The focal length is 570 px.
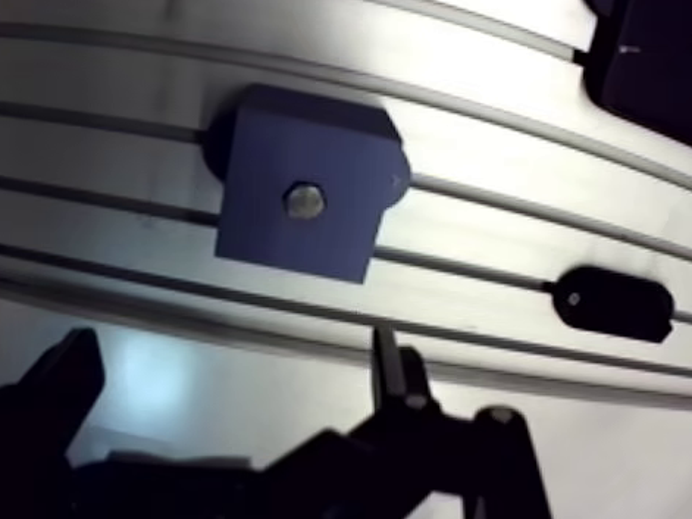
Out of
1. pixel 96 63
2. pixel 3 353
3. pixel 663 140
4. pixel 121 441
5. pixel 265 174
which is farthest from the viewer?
pixel 121 441

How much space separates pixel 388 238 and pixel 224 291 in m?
0.112

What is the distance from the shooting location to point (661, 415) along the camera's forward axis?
0.414 metres

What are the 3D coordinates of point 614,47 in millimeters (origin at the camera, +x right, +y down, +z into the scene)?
(151, -119, 274)

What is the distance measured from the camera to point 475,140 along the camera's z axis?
31.7 centimetres

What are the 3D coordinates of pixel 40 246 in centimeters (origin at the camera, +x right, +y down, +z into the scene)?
(-20.3, -1.0, 33.6)

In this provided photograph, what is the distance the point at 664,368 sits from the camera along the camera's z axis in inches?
16.29

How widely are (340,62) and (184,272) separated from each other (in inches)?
6.39

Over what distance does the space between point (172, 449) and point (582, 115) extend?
0.374m

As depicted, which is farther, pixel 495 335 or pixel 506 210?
pixel 495 335

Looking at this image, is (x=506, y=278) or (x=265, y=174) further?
(x=506, y=278)

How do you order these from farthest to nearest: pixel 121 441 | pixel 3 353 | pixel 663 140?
pixel 121 441, pixel 3 353, pixel 663 140

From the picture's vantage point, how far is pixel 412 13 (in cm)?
28.3

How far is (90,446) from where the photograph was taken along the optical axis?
0.403m

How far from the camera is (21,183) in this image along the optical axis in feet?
1.053

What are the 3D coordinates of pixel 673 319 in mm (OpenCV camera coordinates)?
(258, 45, 387)

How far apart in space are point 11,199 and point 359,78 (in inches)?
9.24

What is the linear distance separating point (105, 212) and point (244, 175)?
0.131 m

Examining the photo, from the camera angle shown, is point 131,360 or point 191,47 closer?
point 191,47

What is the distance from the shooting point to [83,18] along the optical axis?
27.2cm

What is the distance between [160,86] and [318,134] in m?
0.114

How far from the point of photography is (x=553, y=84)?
30.2cm

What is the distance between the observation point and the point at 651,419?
16.38 inches
